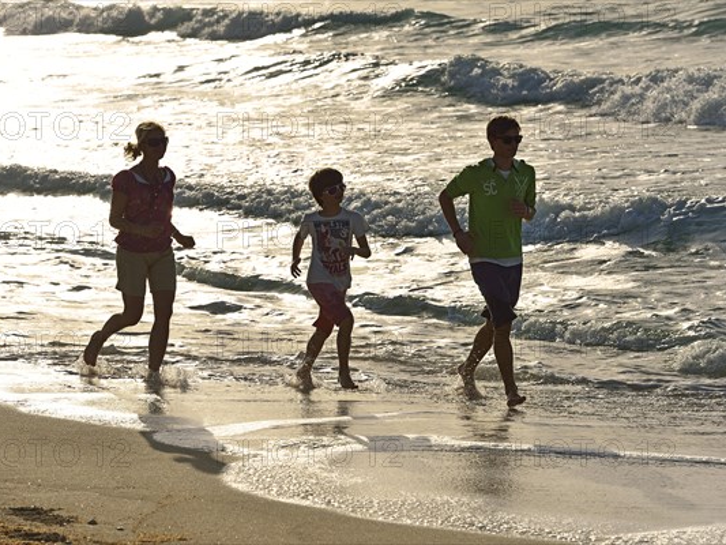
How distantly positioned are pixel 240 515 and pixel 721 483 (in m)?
2.61

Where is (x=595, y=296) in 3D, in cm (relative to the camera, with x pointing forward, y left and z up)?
(2419, -177, -18)

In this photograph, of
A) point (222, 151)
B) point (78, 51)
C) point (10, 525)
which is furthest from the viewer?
point (78, 51)

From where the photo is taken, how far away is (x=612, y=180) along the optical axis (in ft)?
106

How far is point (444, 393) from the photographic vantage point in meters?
18.4

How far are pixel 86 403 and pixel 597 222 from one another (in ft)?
43.2

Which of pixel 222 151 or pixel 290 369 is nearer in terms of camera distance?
pixel 290 369

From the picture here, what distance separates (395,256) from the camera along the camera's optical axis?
93.0 ft

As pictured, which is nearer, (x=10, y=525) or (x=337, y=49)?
(x=10, y=525)

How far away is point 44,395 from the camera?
17.0 meters

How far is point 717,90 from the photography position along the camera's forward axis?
41.6 meters

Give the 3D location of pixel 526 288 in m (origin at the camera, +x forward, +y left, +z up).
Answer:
(25.13, -1.29, -0.12)

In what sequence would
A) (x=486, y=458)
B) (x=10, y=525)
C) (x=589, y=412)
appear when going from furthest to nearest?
1. (x=589, y=412)
2. (x=486, y=458)
3. (x=10, y=525)

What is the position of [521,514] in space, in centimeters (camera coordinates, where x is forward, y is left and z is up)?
(1219, -61, -93)

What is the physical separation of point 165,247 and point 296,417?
7.89 ft

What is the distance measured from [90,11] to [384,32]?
19836mm

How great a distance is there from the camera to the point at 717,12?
173 feet

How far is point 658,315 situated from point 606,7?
114 feet

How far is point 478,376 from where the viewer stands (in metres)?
19.7

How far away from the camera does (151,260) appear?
18.3 meters

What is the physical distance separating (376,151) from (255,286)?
11472 mm

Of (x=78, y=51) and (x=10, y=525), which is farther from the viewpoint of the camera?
(x=78, y=51)

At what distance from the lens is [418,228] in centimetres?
3030
